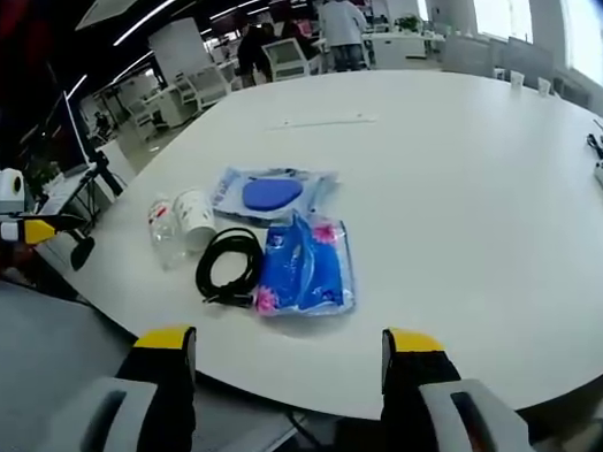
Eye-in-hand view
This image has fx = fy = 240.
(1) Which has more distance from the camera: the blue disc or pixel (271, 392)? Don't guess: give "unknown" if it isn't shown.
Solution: the blue disc
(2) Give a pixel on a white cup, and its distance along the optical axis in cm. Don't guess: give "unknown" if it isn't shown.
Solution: (195, 217), 32.9 centimetres
